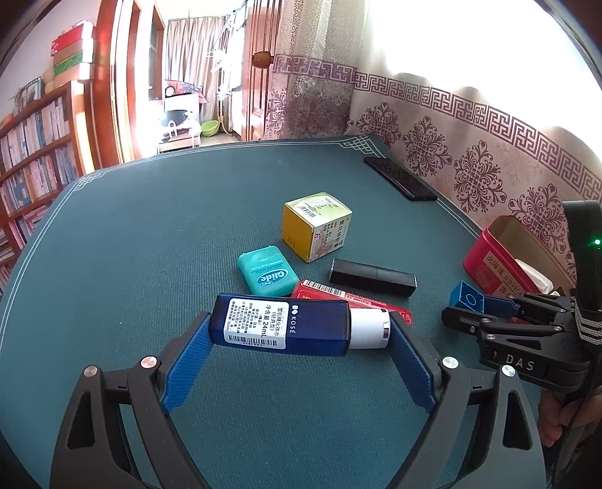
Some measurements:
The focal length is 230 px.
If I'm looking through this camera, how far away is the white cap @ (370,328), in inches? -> 3.9
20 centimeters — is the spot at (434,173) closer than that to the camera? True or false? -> false
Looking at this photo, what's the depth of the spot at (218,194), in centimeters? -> 30.0
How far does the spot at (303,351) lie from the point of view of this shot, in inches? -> 3.9
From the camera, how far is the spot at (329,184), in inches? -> 13.9
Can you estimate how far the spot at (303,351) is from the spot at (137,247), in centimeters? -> 21.7
